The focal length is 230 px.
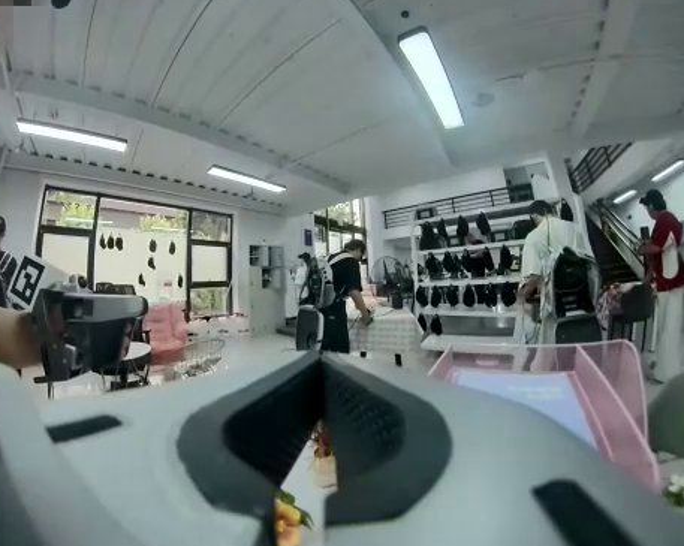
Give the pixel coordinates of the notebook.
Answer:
[536, 394]

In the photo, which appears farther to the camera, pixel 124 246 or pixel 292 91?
pixel 124 246

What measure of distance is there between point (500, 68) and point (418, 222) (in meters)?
1.900

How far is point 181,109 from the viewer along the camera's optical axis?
4.902 ft

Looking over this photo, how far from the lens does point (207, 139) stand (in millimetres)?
1890

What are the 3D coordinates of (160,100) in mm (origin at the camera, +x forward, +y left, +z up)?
(1306, 1610, 1500)

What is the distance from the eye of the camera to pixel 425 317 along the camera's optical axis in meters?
2.790

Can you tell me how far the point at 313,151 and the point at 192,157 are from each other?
1.634 meters

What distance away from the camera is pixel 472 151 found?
2.596 meters

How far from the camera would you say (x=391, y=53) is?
3.570ft

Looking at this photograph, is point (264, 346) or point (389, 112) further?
point (264, 346)

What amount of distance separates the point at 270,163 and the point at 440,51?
7.245 ft

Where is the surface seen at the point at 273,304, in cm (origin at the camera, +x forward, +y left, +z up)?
(437.1, 135.9, -64.0)

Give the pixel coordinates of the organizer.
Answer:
(626, 419)

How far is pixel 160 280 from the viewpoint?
10.317 feet

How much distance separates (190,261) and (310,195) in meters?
2.517

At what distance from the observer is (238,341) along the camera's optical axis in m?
3.643

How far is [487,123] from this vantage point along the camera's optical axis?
1955 millimetres

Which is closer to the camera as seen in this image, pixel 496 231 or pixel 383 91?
pixel 383 91
